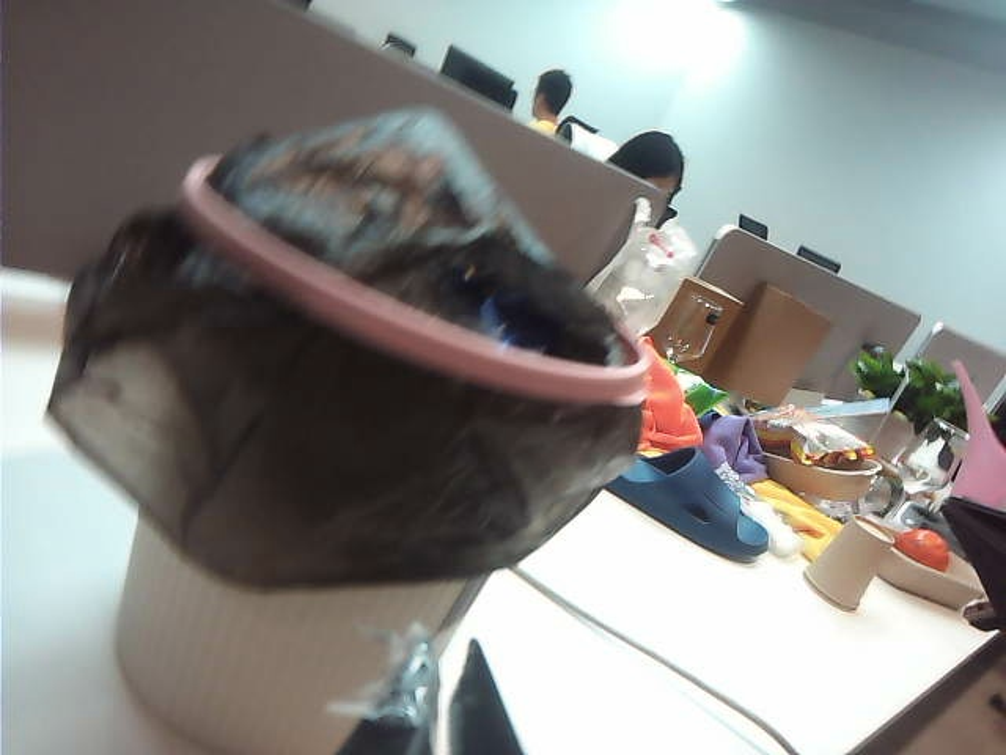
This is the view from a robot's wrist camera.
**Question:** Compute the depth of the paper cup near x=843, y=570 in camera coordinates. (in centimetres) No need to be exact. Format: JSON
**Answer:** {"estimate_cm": 89}

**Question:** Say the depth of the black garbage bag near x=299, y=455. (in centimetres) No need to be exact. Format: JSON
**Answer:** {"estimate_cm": 28}

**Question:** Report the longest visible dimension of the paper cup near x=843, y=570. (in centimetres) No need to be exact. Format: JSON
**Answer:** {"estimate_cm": 11}

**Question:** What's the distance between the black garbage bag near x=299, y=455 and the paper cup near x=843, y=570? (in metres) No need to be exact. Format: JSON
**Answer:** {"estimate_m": 0.81}

